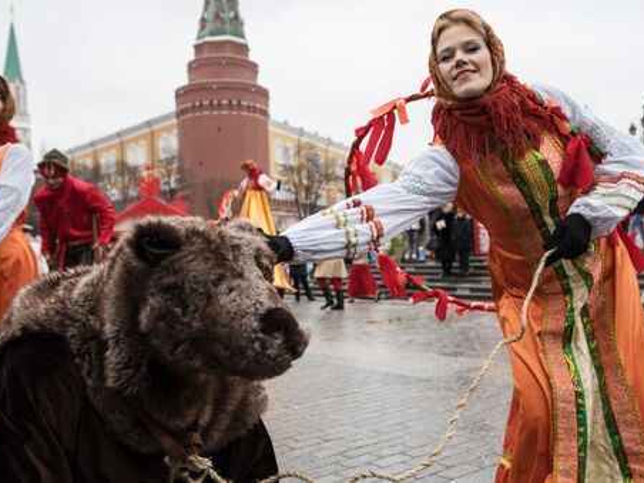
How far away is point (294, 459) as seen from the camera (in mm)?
4407

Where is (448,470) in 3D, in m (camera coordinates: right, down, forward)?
(0.70, 1.28, 4.11)

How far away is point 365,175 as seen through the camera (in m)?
3.28

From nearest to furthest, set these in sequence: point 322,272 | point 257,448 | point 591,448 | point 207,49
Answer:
point 257,448 < point 591,448 < point 322,272 < point 207,49

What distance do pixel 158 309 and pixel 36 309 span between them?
435mm

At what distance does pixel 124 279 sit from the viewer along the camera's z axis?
72.5 inches

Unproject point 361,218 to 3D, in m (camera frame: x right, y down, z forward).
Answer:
(0.14, -0.08, 2.60)

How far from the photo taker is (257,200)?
1402cm

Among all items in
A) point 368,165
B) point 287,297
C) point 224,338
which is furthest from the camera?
point 287,297

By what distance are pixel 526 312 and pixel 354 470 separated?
1.83m

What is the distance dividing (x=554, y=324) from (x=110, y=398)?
181 cm

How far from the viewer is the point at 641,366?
2.88 metres

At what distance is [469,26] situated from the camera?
117 inches

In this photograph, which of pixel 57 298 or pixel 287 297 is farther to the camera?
pixel 287 297

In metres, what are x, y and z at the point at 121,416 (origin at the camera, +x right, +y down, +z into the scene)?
(-0.52, 0.45, 1.87)

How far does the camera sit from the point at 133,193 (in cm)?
6585

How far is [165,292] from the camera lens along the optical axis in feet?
5.88

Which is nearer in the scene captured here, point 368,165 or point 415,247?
point 368,165

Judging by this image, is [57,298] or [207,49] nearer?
[57,298]

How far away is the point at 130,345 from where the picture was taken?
183cm

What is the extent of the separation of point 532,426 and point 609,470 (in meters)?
0.34

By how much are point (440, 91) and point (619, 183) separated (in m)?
0.80

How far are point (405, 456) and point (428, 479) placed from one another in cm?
44
